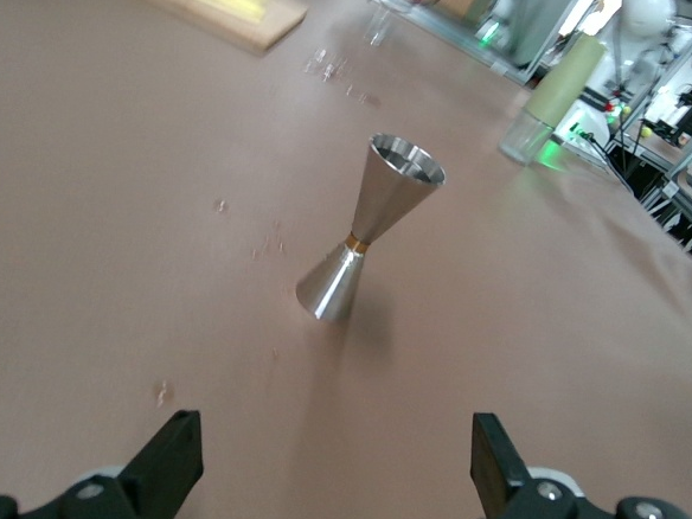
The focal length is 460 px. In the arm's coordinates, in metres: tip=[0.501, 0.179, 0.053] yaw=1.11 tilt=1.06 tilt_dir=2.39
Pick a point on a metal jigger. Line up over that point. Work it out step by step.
Metal jigger: at (402, 175)
Where the gripper would land: (277, 492)
Offset right in the image ≈ 0.012 m
Offset up in the image ≈ 0.121 m
Image right, in the arm's axes = (cos(yaw), sin(yaw)) = (cos(1.11), sin(1.11)) = (0.445, 0.896)
Image up, in the arm's axes = (-sin(yaw), cos(yaw)) = (-0.896, 0.445)
Move = offset right · image right + offset up · image up = 0.012 · (0.445, 0.896) + 0.121 · (-0.896, 0.445) = (-0.103, 0.065) m
Target = tip + move = (0.501, 0.179) + (-0.103, 0.065) = (0.398, 0.244) m
Length of the move = √((-0.103)² + 0.065²) = 0.122 m
Lined up already (within 0.02 m)? 0.122 ≥ 0.02, so no
